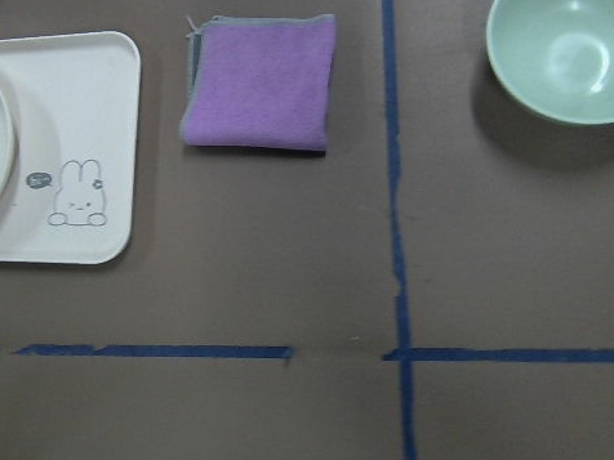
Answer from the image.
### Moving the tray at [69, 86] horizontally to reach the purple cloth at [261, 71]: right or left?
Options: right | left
right

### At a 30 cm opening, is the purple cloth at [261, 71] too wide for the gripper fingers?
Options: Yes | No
No

